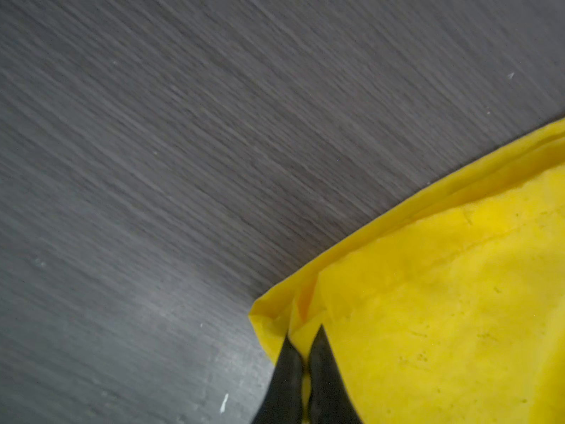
Estimate the distance between the camera and point 59,170. 107mm
How far does the camera sit from point 152,246? 113mm
What is the depth value of point 362,366? 121mm
What is the distance between point 375,138 and point 101,224, measured point to point? 130mm
Can you measure point 362,366 to point 143,385? 107mm
What's the z-distance of point 101,224 from the camera? 111mm
Range to point 357,147? 112mm
More than 250mm between the camera and point 143,385? (yes/no) no
